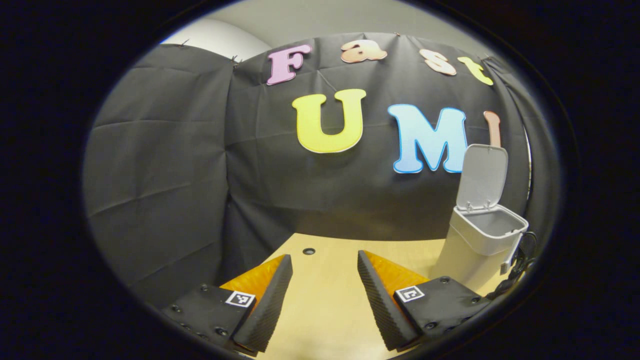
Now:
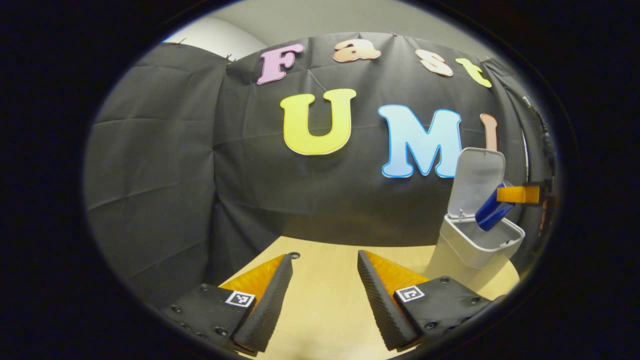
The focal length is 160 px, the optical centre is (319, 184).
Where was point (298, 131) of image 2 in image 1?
[311, 130]
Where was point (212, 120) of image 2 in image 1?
[223, 121]
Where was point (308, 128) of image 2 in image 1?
[321, 127]
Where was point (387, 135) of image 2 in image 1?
[397, 133]
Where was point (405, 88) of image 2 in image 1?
[412, 87]
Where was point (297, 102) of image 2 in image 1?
[309, 102]
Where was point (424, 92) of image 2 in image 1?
[430, 91]
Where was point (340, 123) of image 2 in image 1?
[352, 122]
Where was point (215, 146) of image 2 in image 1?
[227, 146]
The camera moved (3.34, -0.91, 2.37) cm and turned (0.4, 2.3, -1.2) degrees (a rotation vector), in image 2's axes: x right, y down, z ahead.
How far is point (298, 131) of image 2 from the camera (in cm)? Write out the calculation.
In image 1: (311, 130)
Lens distortion: too large to triangulate
Depth by eye ≈ 65.0 cm
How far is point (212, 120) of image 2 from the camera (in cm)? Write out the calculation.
In image 1: (223, 121)
Lens distortion: too large to triangulate
Depth by eye ≈ 77.5 cm
